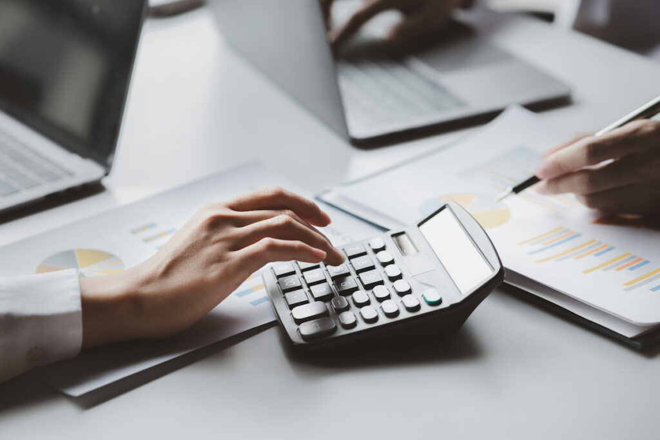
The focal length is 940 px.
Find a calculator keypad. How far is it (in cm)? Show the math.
Location: (349, 292)
Opposite edges: (284, 297), (435, 289)
Size in pixels = √((435 − 284)² + (297 − 289)²) = 151 px
Real size ≈ 10.5 cm
Distance from the camera = focal length × real size ÷ size in pixels = 940 × 10.5 ÷ 151 = 65.4 cm
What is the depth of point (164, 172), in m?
0.855
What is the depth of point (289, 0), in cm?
88.5
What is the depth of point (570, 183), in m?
0.759
